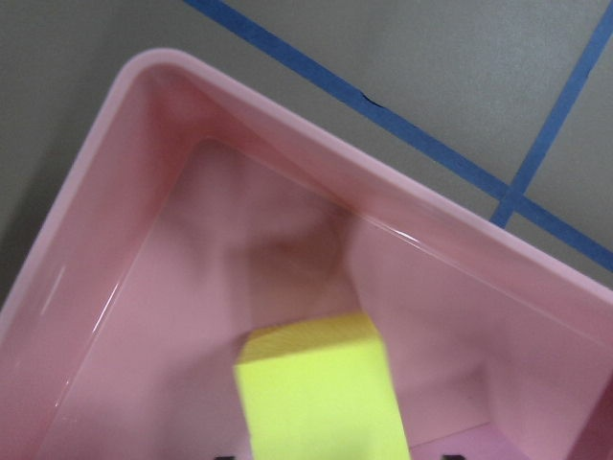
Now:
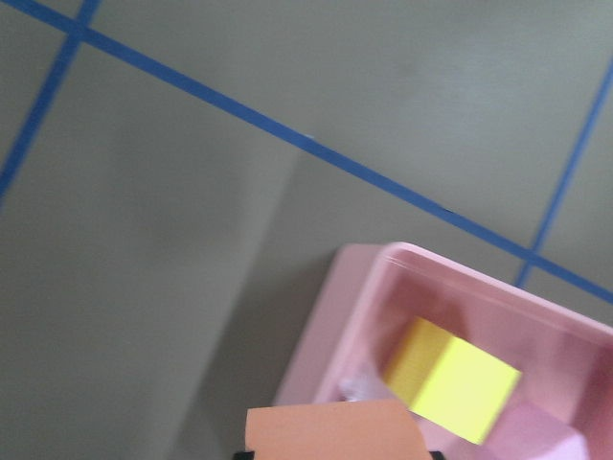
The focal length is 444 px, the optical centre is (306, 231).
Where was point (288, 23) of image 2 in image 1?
out of view
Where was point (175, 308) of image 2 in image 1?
out of view
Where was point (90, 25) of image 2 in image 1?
out of view
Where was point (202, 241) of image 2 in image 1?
out of view
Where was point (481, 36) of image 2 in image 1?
out of view
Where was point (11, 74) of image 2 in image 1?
out of view
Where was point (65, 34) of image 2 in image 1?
out of view
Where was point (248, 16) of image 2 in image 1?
out of view
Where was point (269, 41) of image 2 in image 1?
out of view
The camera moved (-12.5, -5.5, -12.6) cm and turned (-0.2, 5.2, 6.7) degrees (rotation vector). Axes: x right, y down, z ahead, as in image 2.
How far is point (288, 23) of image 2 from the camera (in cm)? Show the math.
Match in image 1: out of view, so can't triangulate
Estimated depth ≈ 31.9 cm
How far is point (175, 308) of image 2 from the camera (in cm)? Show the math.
Match in image 1: out of view, so can't triangulate
Estimated depth ≈ 31.7 cm
